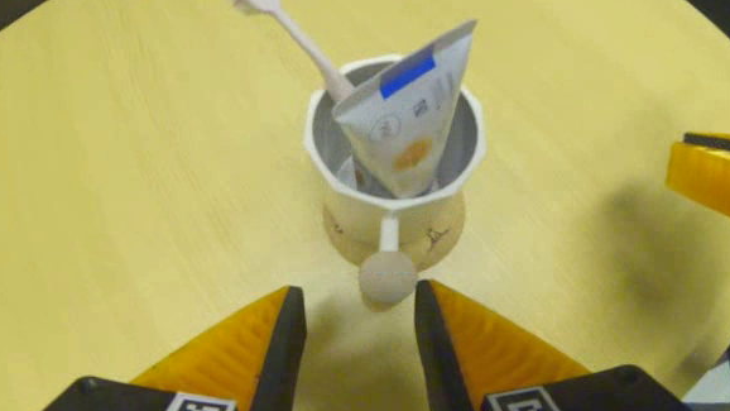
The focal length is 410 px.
Question: Find the depth of the spot at 520,20.
(A) 1.2 inches
(B) 2.5 inches
(C) 11.3 inches
(D) 5.3 inches
Answer: C

Question: Which object has the greater depth, the spot at 633,65 or the spot at 142,209?
(A) the spot at 633,65
(B) the spot at 142,209
Answer: A

Question: Between the spot at 115,134 and the spot at 656,34, which is at greater depth?
(A) the spot at 656,34
(B) the spot at 115,134
Answer: A

Question: Is the spot at 153,224 at a shallower depth than the spot at 565,24?
(A) No
(B) Yes
Answer: B

